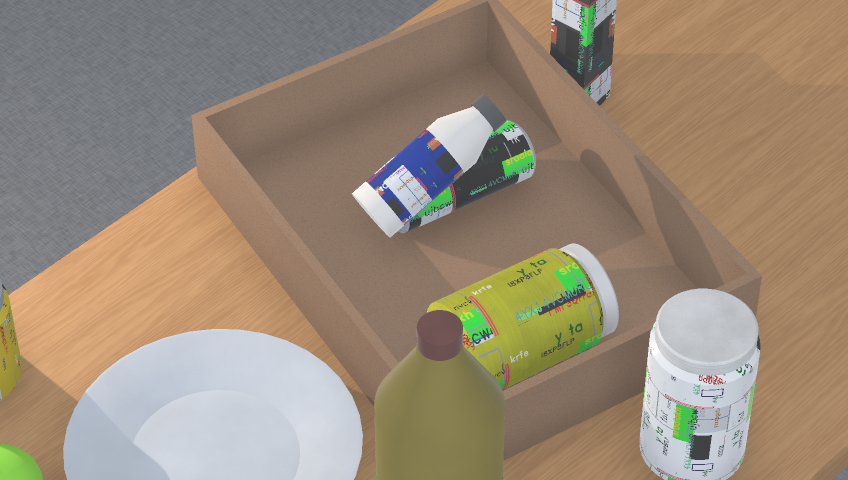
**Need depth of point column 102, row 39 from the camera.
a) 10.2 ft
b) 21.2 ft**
a

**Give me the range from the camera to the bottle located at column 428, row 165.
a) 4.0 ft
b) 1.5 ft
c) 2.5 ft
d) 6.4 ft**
d

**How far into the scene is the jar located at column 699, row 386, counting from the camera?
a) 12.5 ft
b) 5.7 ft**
b

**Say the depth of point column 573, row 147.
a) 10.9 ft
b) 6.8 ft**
b

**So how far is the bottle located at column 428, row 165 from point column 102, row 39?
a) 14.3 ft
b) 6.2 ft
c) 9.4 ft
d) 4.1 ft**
d

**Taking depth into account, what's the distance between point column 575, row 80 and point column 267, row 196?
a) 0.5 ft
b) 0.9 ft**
b

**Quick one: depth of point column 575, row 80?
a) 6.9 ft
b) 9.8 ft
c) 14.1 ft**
a

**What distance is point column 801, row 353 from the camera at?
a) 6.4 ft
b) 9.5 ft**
a

